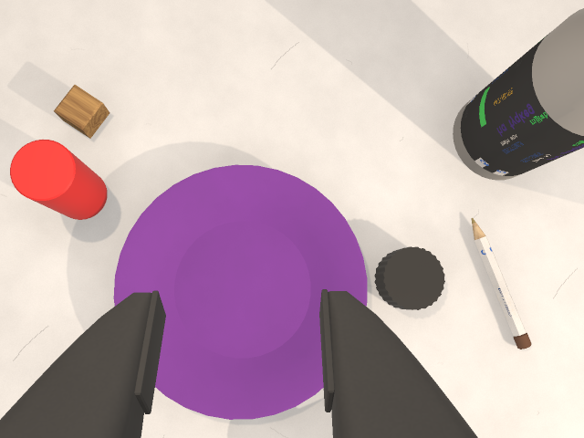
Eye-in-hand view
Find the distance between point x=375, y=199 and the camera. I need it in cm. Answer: 40.4 cm
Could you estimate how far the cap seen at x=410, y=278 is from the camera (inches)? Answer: 14.7 in
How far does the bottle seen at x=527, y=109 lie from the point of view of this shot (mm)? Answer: 315 mm
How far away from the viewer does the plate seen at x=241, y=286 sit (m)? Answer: 0.382 m
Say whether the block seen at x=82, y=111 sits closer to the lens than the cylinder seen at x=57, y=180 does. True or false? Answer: False
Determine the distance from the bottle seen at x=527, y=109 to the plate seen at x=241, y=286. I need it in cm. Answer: 21.7 cm
